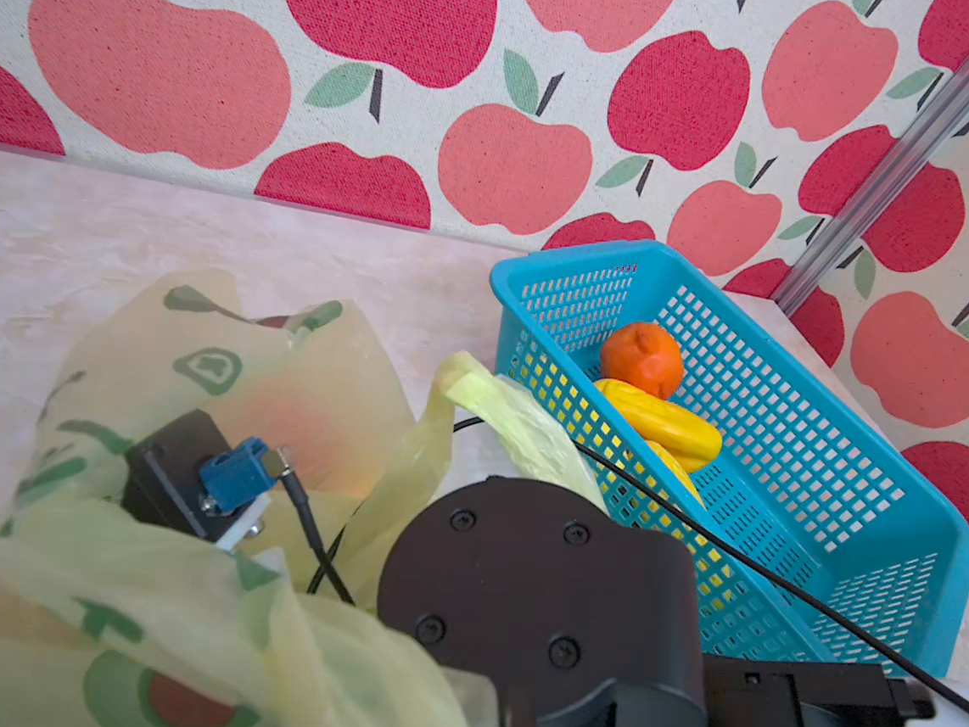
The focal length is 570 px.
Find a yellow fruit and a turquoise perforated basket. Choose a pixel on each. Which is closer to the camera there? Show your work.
Yellow fruit: at (663, 422), depth: about 43.9 cm
Turquoise perforated basket: at (822, 502), depth: about 50.3 cm
Depths: 43.9 < 50.3
Closer: yellow fruit
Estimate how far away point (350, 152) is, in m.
0.568
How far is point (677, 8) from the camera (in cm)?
57.2
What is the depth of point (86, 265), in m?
0.399
